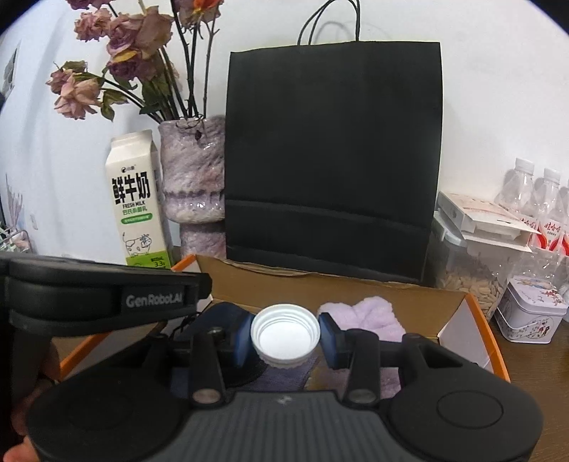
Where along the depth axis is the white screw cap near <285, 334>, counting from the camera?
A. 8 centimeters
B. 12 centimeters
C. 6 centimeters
B.

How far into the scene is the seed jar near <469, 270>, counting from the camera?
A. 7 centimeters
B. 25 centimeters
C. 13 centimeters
B.

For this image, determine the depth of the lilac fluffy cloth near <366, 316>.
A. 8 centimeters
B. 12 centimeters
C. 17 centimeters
C.

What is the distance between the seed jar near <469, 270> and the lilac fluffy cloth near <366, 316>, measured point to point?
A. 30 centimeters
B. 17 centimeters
B.

